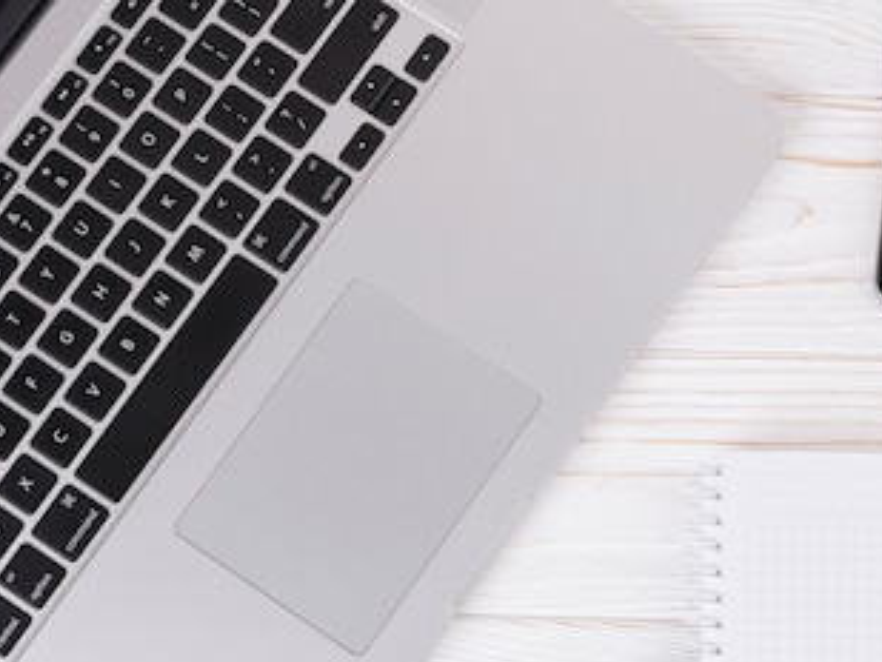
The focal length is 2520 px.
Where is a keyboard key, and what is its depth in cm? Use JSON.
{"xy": [175, 380], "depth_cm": 81.9}
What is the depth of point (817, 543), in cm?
82.9
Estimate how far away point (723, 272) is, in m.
0.847
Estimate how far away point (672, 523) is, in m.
0.845
